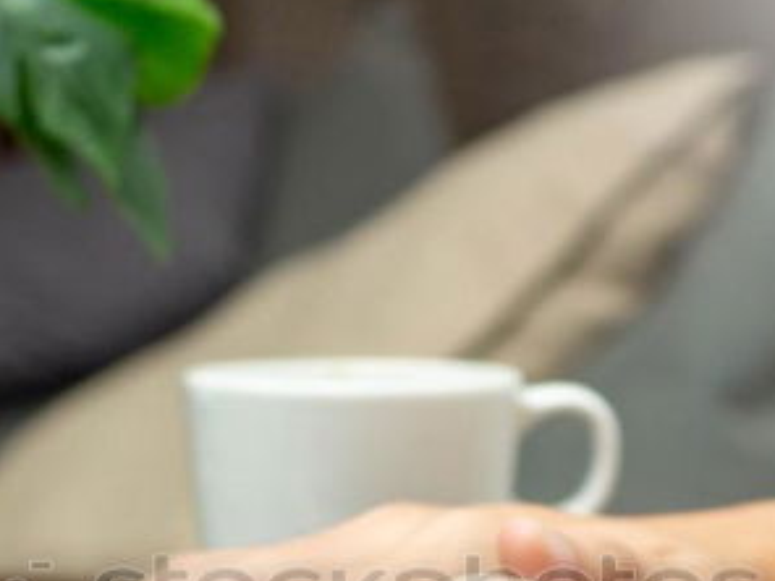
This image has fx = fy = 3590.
(1) Which is the more distant of the beige cushion and the white coffee mug? Reply in plain English.
Solution: The beige cushion is the farther one.
(2) Figure out the length of the white coffee mug. Reply in plain English.
Solution: 11 cm, roughly.
